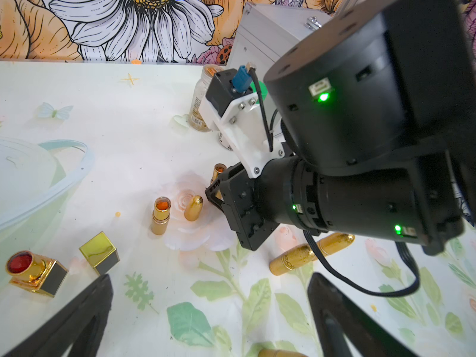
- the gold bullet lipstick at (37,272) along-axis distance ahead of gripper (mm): 45
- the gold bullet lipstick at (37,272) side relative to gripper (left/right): left
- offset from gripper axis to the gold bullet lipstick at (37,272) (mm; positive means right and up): (-137, -48)
